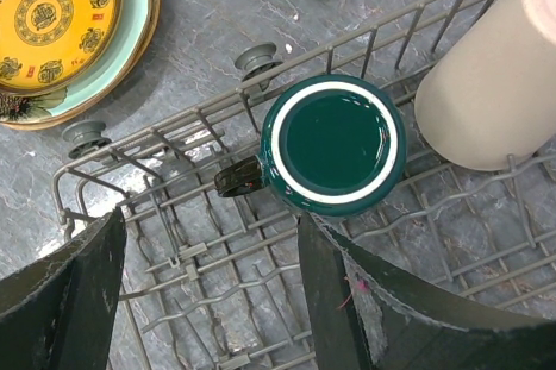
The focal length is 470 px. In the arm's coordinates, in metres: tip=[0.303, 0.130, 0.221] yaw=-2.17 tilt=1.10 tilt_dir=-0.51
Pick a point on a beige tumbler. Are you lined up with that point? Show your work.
Beige tumbler: at (522, 71)
Where the gripper would land if lowered straight down: (260, 250)
Gap right in the picture ≈ 0.138 m
Gap up in the picture ≈ 0.078 m
Picture right, in the arm's axes = (cos(yaw), sin(yaw)) = (cos(-2.17), sin(-2.17)) = (-0.564, -0.826)
Picture up, in the arm's axes = (-sin(yaw), cos(yaw)) = (0.826, -0.564)
Move = gap right × picture right + gap up × picture up = 0.138 × (-0.564, -0.826) + 0.078 × (0.826, -0.564) = (-0.013, -0.158) m
New position = tip + move = (0.303, 0.130) + (-0.013, -0.158) = (0.290, -0.028) m
Distance to move = √((-0.013)² + (-0.158)²) = 0.159 m
Lined up (within 0.02 m)? 0.159 ≥ 0.02, so no
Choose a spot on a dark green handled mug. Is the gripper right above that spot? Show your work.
Dark green handled mug: at (331, 157)
Where the gripper would land if lowered straight down: (260, 250)
Gap right in the picture ≈ 0.048 m
Gap up in the picture ≈ 0.047 m
Picture right, in the arm's axes = (cos(yaw), sin(yaw)) = (cos(-2.17), sin(-2.17)) = (-0.564, -0.826)
Picture up, in the arm's axes = (-sin(yaw), cos(yaw)) = (0.826, -0.564)
Move = gap right × picture right + gap up × picture up = 0.048 × (-0.564, -0.826) + 0.047 × (0.826, -0.564) = (0.012, -0.066) m
New position = tip + move = (0.303, 0.130) + (0.012, -0.066) = (0.315, 0.064) m
Distance to move = √(0.012² + (-0.066)²) = 0.067 m
Lined up (within 0.02 m)? 0.067 ≥ 0.02, so no
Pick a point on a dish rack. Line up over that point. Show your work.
Dish rack: at (212, 365)
Where the gripper would land if lowered straight down: (260, 250)
Gap right in the picture ≈ -0.038 m
Gap up in the picture ≈ -0.083 m
Picture right, in the arm's axes = (cos(yaw), sin(yaw)) = (cos(-2.17), sin(-2.17)) = (-0.564, -0.826)
Picture up, in the arm's axes = (-sin(yaw), cos(yaw)) = (0.826, -0.564)
Move = gap right × picture right + gap up × picture up = -0.038 × (-0.564, -0.826) + (-0.083) × (0.826, -0.564) = (-0.047, 0.078) m
New position = tip + move = (0.303, 0.130) + (-0.047, 0.078) = (0.256, 0.208) m
Distance to move = √((-0.047)² + 0.078²) = 0.091 m
Lined up to begin with (within 0.02 m)? 0.091 ≥ 0.02, so no
